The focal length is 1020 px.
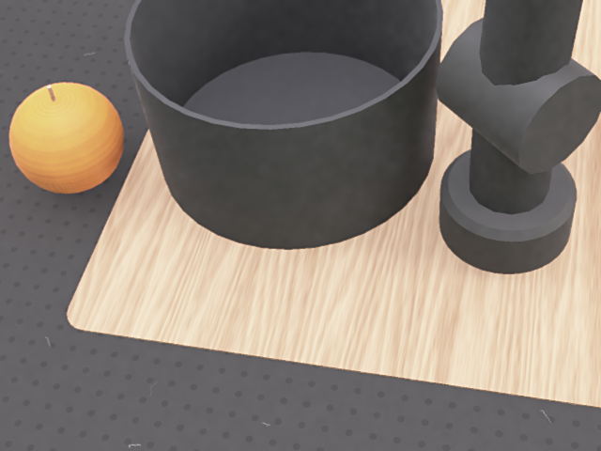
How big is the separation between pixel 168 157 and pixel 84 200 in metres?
0.078

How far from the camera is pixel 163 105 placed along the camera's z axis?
509mm

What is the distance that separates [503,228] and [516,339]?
0.056 metres

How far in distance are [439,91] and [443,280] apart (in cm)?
10.5

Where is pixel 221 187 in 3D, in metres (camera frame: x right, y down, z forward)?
(-0.042, -0.020, 0.533)

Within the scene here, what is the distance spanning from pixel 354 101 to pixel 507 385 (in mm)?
214

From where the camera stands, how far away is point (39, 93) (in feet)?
1.888

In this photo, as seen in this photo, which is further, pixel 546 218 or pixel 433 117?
pixel 433 117

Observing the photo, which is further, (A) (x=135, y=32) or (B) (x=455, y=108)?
(A) (x=135, y=32)

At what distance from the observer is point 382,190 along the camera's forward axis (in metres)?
0.547

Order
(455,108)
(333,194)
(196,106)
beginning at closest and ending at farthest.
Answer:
(455,108), (333,194), (196,106)

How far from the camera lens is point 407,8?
0.591 metres

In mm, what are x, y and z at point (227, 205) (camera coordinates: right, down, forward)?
(-39, -11, 543)

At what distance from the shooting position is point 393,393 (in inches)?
19.66

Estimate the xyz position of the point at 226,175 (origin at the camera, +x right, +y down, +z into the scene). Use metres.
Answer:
(-0.038, -0.026, 0.523)

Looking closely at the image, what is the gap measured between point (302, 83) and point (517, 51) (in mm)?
222

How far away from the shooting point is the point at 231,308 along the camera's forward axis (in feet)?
1.769

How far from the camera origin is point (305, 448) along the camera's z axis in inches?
19.05

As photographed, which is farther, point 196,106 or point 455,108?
point 196,106

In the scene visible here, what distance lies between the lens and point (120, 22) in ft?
2.321

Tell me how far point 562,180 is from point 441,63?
0.330ft

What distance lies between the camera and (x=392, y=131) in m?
0.518

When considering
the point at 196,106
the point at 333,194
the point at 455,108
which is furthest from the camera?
the point at 196,106
